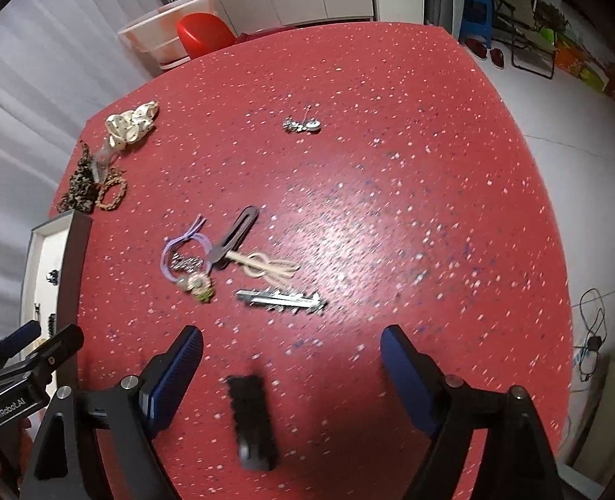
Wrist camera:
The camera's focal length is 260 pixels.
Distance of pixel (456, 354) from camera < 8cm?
no
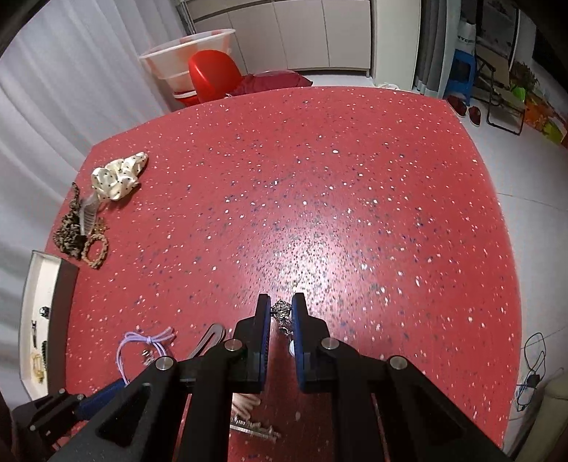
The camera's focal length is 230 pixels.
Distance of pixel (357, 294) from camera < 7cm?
no
